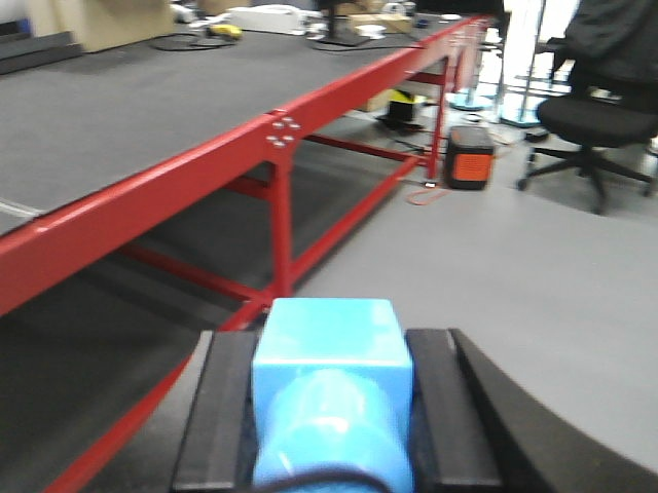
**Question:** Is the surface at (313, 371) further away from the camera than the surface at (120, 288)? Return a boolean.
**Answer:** false

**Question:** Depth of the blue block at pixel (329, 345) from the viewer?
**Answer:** That's 10 cm.

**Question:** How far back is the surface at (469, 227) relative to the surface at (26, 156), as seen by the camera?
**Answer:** Roughly 132 cm.

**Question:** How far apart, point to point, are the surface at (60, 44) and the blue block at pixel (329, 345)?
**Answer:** That's roughly 191 cm.

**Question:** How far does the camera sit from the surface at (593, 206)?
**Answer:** About 245 cm from the camera.

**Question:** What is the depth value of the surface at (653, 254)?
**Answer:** 213 cm or so.

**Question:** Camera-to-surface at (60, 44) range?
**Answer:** It's roughly 168 cm from the lens.

